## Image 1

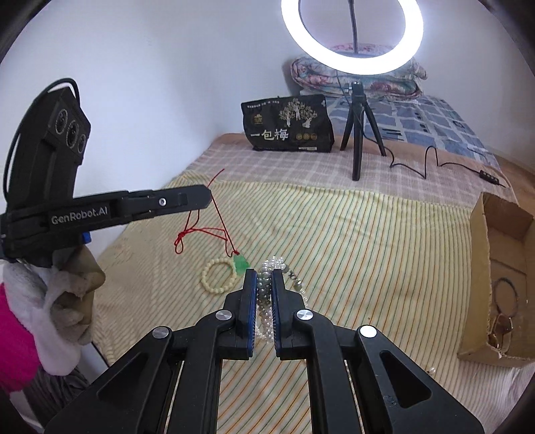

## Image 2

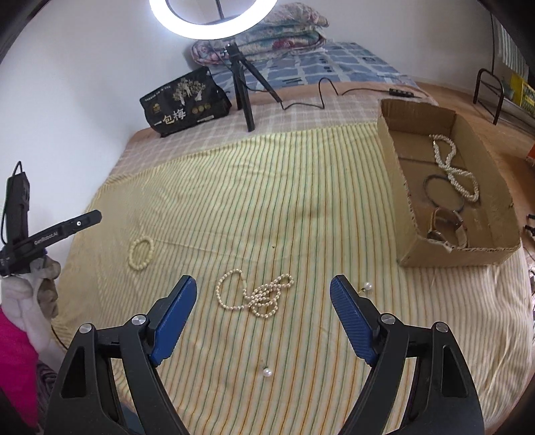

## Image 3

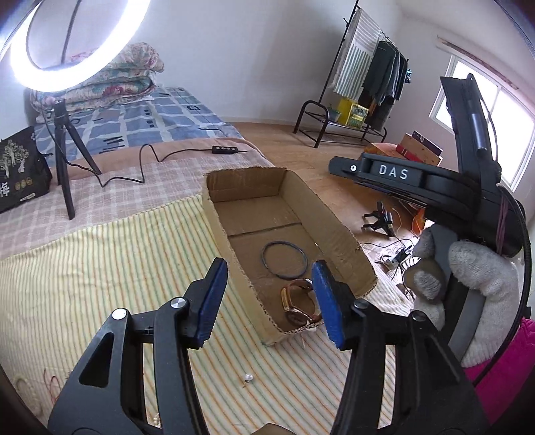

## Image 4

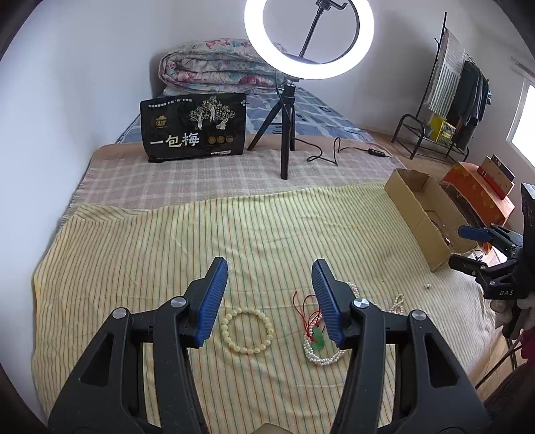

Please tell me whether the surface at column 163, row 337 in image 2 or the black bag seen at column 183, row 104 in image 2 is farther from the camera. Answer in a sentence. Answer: The black bag seen at column 183, row 104 in image 2 is further.
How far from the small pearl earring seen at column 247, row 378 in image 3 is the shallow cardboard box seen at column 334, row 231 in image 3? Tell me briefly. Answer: Straight line: 9.6 inches.
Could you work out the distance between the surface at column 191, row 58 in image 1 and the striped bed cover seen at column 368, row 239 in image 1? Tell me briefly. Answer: That's roughly 28.3 inches.
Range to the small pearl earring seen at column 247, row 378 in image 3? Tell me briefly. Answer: Somewhere near 6.4 inches.
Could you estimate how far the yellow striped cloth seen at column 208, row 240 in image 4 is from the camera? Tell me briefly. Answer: Around 11.4 inches.
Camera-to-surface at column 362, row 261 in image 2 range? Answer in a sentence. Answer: The surface at column 362, row 261 in image 2 sits about 7.8 inches away.
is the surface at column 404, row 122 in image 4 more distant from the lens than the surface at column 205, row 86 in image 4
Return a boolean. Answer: True
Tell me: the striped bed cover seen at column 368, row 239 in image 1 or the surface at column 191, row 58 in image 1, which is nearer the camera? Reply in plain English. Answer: Should be the striped bed cover seen at column 368, row 239 in image 1.
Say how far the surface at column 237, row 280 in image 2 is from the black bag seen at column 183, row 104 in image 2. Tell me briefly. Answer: Just about 18.7 inches.
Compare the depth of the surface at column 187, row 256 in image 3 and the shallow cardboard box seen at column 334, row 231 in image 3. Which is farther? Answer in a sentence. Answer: The shallow cardboard box seen at column 334, row 231 in image 3 lies farther out.
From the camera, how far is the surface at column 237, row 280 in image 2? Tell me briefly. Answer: I'd say 8.9 inches.
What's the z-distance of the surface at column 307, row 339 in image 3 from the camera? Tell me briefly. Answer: Somewhere near 8.4 inches.
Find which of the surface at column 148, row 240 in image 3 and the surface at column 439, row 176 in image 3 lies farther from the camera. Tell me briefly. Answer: The surface at column 148, row 240 in image 3, by depth.
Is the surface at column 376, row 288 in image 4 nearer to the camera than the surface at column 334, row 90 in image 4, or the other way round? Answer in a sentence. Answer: Pretty sure it's the surface at column 376, row 288 in image 4.
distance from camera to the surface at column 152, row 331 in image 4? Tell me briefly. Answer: Roughly 2.4 inches.
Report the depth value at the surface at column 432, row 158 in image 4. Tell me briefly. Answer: 70.5 inches from the camera.
